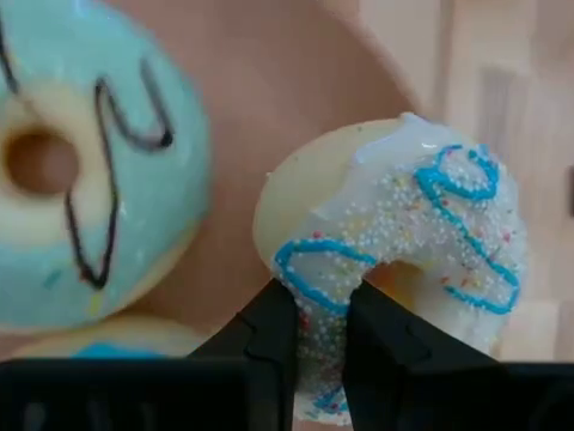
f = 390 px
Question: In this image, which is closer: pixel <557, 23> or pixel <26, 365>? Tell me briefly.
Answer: Pixel <26, 365>, by the look of it.

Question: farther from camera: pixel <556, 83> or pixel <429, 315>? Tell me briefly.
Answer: Pixel <556, 83> is more distant.

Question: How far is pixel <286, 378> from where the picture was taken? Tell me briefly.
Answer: I'd estimate 6.4 cm.

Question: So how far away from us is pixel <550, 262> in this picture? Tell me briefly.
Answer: It's 15.7 cm away.

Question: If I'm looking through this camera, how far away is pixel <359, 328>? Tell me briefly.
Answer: About 7.8 cm.

